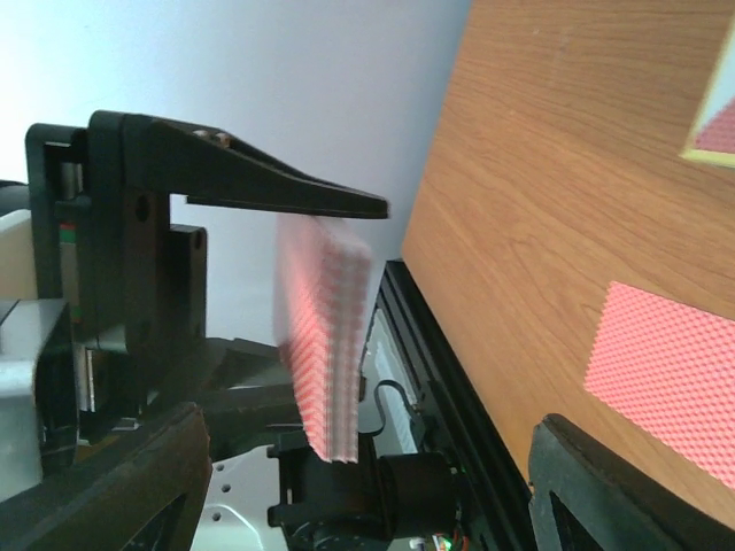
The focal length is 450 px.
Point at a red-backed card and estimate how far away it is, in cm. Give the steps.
Location: (662, 362)
Edge pixels: (655, 436), (698, 310)
Size in pixels = √((698 − 655)² + (436 − 310)²) = 133 px
Actual size ≈ 6.2 cm
Distance = focal length × actual size / size in pixels = 450 × 6.2 / 133 = 21.0 cm
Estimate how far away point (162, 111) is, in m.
0.459
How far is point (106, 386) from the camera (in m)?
0.143
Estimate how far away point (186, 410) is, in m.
0.085
